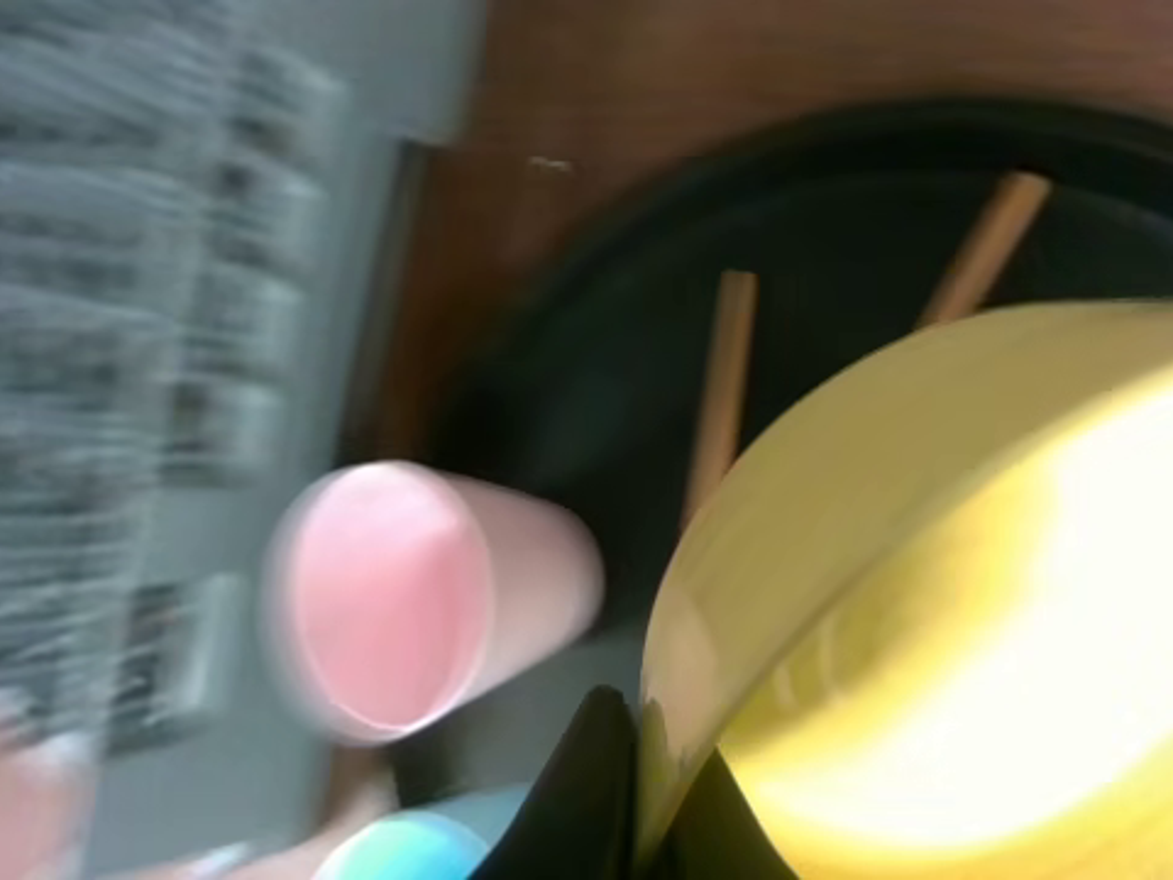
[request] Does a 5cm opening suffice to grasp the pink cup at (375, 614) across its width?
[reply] no
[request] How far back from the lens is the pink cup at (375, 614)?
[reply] That's 24.7cm.
